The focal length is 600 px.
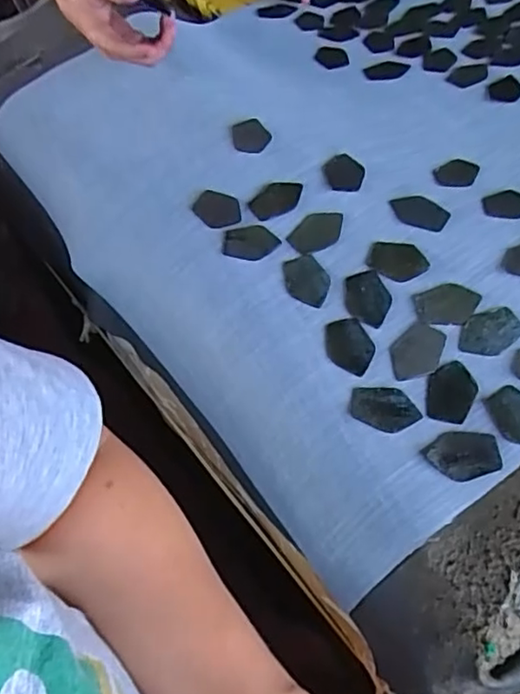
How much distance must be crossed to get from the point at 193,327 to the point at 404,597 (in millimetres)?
300

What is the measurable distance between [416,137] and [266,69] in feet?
0.73

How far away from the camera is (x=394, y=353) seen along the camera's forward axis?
0.50 metres

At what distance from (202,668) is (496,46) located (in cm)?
78.4

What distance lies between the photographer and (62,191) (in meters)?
0.75

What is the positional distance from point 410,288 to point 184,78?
14.99 inches

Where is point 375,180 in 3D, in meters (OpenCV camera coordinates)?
(0.116, -0.167, 0.593)

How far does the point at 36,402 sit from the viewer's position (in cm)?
27.5

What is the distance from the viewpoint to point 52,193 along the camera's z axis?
0.77 meters

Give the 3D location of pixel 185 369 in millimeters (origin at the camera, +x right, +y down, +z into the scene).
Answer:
(-72, 21, 597)

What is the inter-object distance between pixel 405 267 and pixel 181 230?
0.736ft

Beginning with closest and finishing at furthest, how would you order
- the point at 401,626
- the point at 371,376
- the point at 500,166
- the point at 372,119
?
the point at 401,626, the point at 371,376, the point at 500,166, the point at 372,119

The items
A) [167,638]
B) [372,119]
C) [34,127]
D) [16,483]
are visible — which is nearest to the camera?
[16,483]

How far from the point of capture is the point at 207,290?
56.4 centimetres

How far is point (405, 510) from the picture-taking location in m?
0.43

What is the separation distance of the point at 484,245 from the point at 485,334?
9.2cm

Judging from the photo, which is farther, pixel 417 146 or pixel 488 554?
pixel 417 146

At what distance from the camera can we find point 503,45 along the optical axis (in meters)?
0.75

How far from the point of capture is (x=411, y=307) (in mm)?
515

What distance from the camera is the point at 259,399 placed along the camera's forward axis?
1.707ft

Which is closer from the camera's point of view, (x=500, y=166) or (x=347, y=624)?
(x=347, y=624)

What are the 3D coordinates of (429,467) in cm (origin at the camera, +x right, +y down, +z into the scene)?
(12.8, 9.0, 44.6)

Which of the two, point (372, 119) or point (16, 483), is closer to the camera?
point (16, 483)
